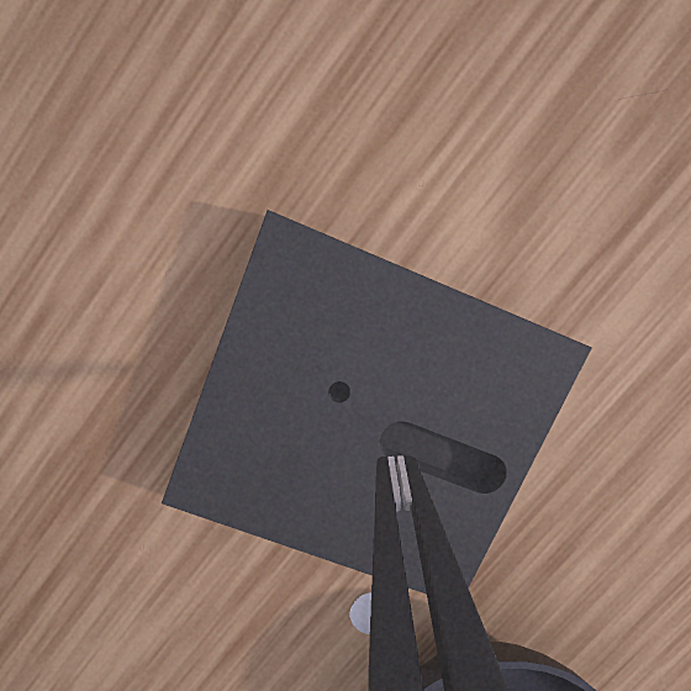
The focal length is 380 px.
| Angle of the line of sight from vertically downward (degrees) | 10 deg |
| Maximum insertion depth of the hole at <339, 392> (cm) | 0.5 centimeters |
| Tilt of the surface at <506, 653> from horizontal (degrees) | 64 deg |
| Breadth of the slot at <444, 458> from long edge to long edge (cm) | 1.6 centimeters |
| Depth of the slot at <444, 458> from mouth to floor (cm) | 1.0 centimeters |
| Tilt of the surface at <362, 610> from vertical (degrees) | 90 deg |
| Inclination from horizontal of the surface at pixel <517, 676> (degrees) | 0 deg |
